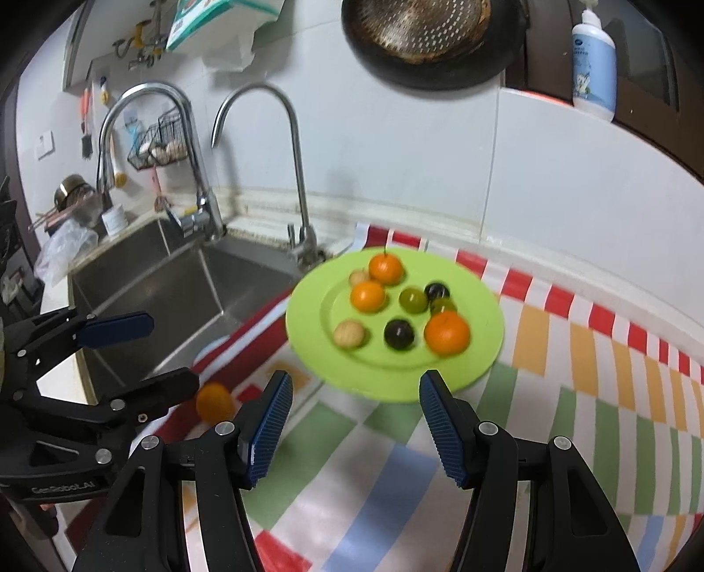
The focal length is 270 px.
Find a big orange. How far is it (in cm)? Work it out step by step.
Pixel: (387, 271)
Edge pixels: (369, 262), (403, 275)
Apparent size = √((403 - 369)² + (275 - 262)²) = 36 px
Physical size ≈ 4.1 cm
Distance from the camera = focal length · physical size / apparent size = 270 · 4.1 / 36 = 30.8 cm
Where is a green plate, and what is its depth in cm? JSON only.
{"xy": [372, 370], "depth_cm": 21.9}
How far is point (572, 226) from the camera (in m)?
0.245
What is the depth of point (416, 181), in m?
0.333
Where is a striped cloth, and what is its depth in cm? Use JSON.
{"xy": [357, 493], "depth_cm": 14.8}
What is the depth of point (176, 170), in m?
0.646
